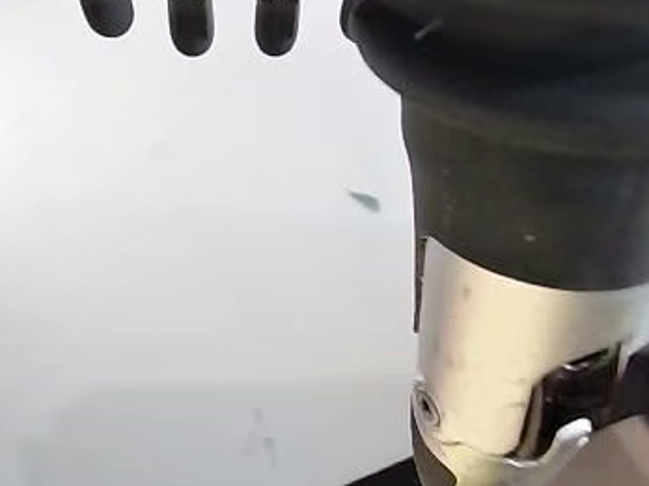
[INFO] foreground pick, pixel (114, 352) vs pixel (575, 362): pixel (575, 362)
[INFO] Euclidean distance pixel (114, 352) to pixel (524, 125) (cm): 71.6
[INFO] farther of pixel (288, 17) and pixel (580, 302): pixel (288, 17)
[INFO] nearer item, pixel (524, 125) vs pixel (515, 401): pixel (524, 125)
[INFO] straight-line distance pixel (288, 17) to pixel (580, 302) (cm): 14.1
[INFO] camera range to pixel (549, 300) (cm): 8.0
